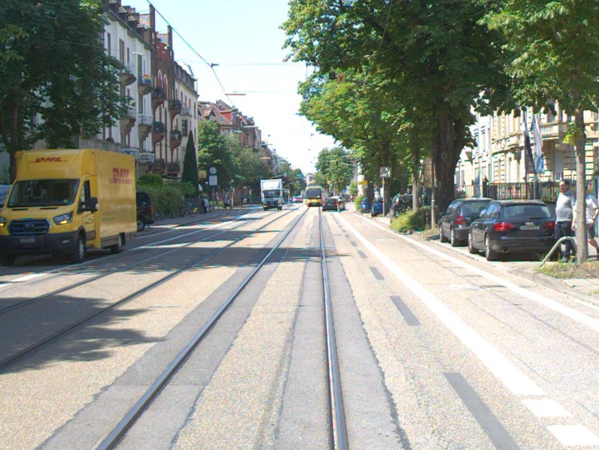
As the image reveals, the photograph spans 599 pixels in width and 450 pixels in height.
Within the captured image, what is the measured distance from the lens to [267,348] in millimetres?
9341

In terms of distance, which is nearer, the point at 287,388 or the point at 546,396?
the point at 546,396

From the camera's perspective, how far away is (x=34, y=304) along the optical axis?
13.5 m

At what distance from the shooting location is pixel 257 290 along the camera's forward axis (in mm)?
15100

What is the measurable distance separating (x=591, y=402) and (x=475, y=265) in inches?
539

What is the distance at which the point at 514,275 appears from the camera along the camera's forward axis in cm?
1766

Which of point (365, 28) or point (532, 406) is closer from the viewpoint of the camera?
point (532, 406)

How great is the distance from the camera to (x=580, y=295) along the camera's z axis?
14.2m

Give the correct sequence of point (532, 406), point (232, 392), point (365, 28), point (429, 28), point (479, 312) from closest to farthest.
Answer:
1. point (532, 406)
2. point (232, 392)
3. point (479, 312)
4. point (429, 28)
5. point (365, 28)

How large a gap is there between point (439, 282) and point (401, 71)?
2184 cm

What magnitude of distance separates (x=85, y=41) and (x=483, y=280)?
68.1 feet

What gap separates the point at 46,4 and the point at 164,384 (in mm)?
28047

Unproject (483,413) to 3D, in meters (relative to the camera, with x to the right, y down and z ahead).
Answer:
(1.27, 1.23, 6.24)

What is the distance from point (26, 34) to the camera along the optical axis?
104 feet

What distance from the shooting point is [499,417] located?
6.12 m

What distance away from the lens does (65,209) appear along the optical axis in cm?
2248

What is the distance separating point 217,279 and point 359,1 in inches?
972

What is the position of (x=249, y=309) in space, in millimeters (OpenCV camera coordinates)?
(-673, 1080, 12369)

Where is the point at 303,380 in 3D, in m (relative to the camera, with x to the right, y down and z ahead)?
(0.03, 1.24, 7.71)

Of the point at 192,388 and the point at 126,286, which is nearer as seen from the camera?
the point at 192,388

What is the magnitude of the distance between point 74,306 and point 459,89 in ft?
63.3

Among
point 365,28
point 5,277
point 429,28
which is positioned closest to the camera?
point 5,277

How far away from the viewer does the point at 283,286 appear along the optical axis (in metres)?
15.4
